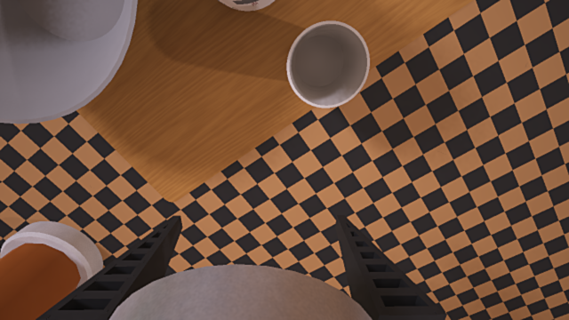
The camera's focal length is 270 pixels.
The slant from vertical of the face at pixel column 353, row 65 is 6 deg.
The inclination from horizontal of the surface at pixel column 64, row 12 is 0 deg.
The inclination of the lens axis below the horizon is 67 deg.
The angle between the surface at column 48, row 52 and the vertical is 33 deg.
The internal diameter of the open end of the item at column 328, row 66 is 2 inches.
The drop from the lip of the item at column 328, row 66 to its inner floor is 2 inches.
